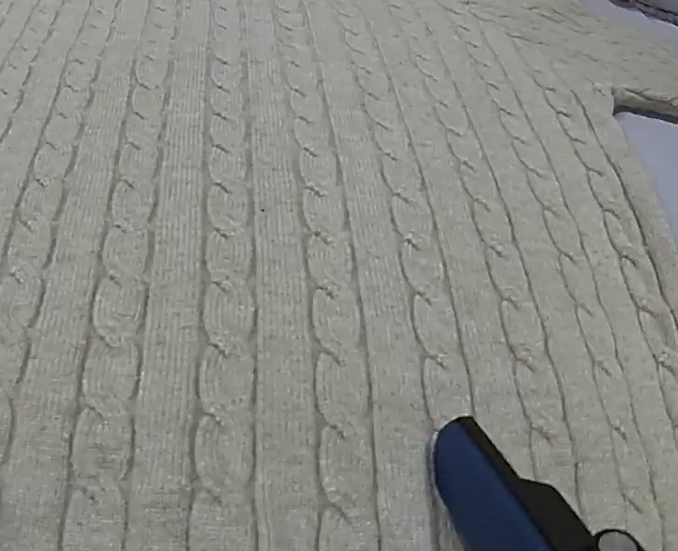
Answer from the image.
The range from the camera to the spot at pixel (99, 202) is 6.1 inches.
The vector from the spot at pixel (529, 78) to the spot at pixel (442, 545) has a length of 8.2 inches.
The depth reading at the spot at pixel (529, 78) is 9.7 inches.
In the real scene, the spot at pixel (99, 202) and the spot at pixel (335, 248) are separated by 2.7 inches, point to point.
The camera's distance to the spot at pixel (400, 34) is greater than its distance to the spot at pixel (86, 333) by 4.7 inches.
